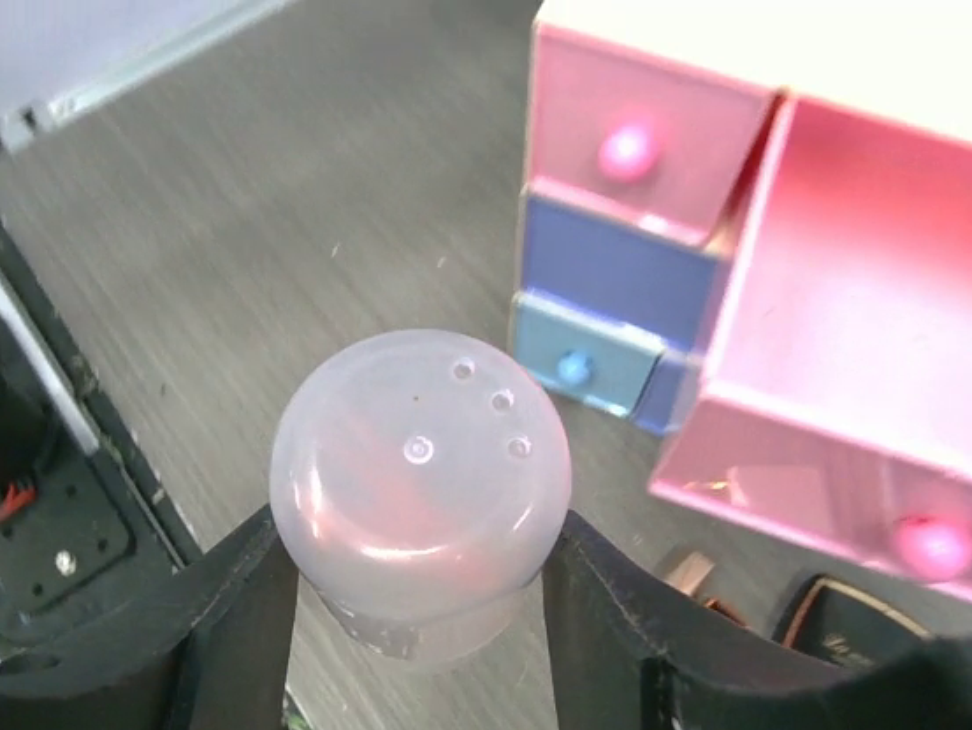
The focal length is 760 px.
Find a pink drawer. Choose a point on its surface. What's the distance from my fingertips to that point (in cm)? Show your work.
Where the fingertips would meet: pixel (418, 524), depth: about 14.9 cm
Pink drawer: pixel (647, 124), depth: about 25.0 cm
Ahead = object depth - fingertip depth = 25.0 - 14.9 = 10.1 cm
Right of the fingertips: about 7.4 cm
Down from the fingertips: about -11.9 cm
Total distance = sqrt(ahead^2 + right^2 + down^2) = sqrt(10.1^2 + 7.4^2 + (-11.9)^2) = 17.3 cm
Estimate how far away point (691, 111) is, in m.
0.238
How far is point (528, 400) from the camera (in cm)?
12.2
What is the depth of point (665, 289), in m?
0.319
